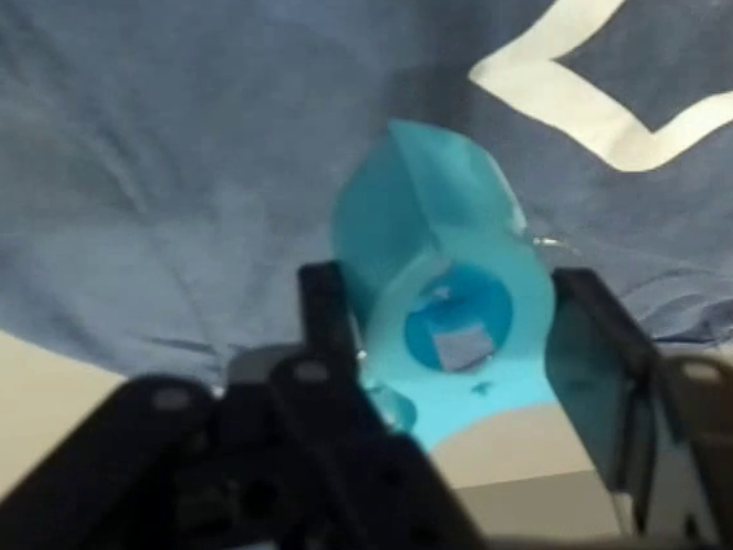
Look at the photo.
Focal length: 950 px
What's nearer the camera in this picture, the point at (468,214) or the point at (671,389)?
the point at (671,389)
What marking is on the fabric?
A pale, angular zigzag outline
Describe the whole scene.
A black two-fingered gripper reaches in from the bottom of the view, with a shiny teal-blue object between its fingers. Behind it lies wrinkled dark blue fabric with a pale angular outline printed on it. A plain beige surface shows below the fabric.
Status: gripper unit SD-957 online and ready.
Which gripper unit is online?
The gripper unit online is SD-957.
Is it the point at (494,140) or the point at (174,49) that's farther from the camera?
the point at (494,140)
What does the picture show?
A black gripper is around a glossy teal-blue object with a round blue recess, above dark blue fabric.
